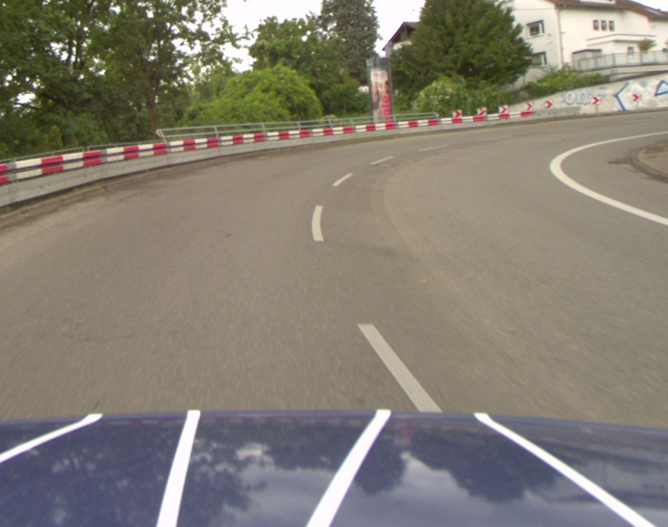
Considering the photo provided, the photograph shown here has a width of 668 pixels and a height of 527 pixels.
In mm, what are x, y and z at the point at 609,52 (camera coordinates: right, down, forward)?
(22534, -17972, 51357)

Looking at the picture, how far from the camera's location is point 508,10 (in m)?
53.2

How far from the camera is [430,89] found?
145 ft

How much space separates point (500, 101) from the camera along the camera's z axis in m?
44.7

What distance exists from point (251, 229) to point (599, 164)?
14.9 metres

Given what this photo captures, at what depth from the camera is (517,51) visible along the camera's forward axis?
1734 inches

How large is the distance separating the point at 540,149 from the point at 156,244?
20843mm

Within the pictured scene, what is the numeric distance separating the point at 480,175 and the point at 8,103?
1295 centimetres

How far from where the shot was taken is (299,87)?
36179 millimetres

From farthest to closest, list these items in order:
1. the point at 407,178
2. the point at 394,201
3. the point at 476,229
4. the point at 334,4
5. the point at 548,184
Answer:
1. the point at 334,4
2. the point at 407,178
3. the point at 548,184
4. the point at 394,201
5. the point at 476,229

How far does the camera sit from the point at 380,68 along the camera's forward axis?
1375 inches

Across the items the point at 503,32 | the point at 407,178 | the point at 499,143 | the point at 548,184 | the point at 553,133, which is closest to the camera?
the point at 548,184

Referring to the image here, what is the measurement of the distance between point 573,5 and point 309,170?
4278 cm

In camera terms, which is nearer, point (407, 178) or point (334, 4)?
point (407, 178)

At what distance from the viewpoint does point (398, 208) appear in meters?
11.4

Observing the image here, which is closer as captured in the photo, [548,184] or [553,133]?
[548,184]

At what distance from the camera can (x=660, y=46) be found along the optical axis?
178 feet

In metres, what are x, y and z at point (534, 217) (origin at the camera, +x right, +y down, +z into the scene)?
(3.25, -0.87, 10.75)

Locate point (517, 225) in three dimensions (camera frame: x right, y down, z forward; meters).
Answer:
(2.78, -0.69, 10.00)

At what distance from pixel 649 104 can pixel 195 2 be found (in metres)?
38.9

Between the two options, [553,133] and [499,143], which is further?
[553,133]

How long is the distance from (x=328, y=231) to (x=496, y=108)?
39.2 metres

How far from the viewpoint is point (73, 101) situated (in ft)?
58.2
